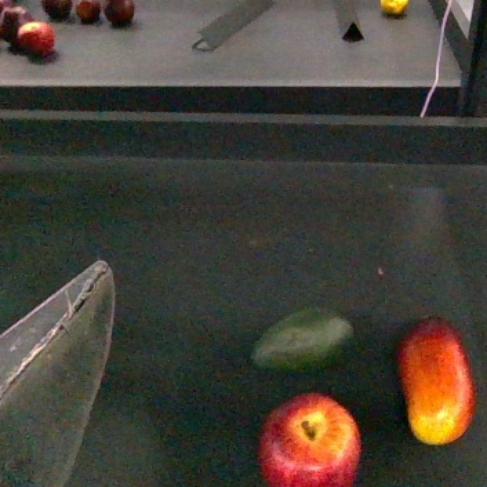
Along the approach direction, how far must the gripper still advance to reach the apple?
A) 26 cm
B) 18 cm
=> B
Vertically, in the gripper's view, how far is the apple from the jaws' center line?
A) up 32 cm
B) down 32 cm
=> B
